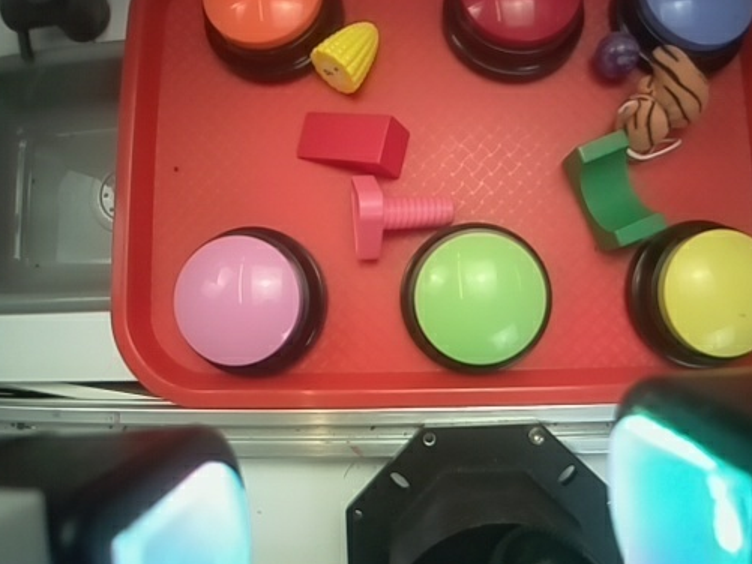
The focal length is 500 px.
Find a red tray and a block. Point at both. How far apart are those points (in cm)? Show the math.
Red tray: pixel (209, 167), depth ≈ 30.8 cm
Block: pixel (359, 141), depth ≈ 29.3 cm
Gap across the image ≈ 9.8 cm
Depth gap = 30.8 - 29.3 = 1.5 cm
Straight-line distance = √(gap across the image² + depth gap²) = √(9.8² + 1.5²) = 9.9 cm
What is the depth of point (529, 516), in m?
0.219
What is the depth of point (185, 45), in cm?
31.2
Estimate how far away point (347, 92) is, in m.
0.303
